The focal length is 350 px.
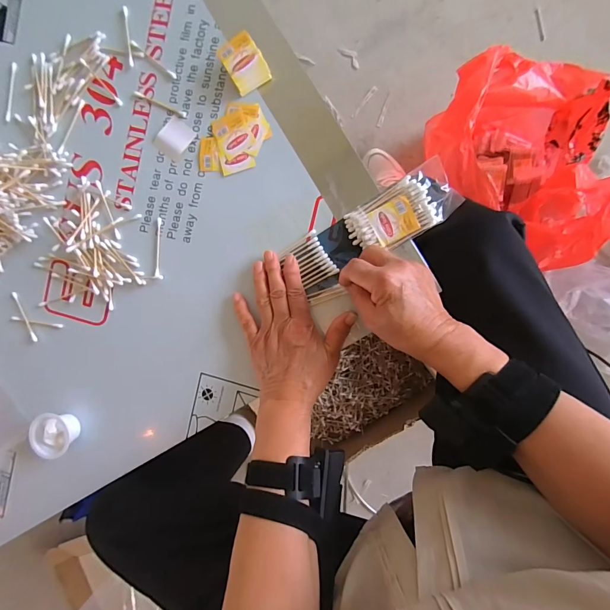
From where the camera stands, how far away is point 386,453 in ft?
2.792

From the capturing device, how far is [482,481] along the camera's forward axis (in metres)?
0.309

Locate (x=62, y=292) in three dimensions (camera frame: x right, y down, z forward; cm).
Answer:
(-30.8, -1.6, 44.1)

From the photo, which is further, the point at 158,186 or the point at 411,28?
the point at 411,28

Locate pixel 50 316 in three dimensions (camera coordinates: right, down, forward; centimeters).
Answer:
(-32.5, 1.5, 44.4)

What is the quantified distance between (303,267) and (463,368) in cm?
19.3

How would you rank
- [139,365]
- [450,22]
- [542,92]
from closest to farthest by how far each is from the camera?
[139,365], [542,92], [450,22]

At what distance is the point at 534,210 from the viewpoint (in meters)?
0.604

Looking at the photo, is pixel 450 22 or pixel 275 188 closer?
pixel 275 188

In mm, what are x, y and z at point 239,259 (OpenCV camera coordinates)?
(-77, -54, 405)

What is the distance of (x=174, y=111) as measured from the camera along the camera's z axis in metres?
0.414

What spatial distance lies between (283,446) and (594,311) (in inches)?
23.83

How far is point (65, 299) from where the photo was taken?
0.439m

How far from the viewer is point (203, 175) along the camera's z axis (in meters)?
0.413

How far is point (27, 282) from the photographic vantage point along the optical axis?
44.5cm

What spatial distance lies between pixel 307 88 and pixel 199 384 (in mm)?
365

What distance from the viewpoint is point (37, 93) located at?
432 millimetres

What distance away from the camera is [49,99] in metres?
0.431

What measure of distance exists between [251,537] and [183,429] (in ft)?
0.558

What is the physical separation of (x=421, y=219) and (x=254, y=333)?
0.216 m

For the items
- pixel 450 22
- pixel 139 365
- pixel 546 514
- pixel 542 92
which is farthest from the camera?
pixel 450 22

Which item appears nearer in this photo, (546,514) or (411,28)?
(546,514)

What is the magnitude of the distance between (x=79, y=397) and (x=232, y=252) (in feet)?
0.917
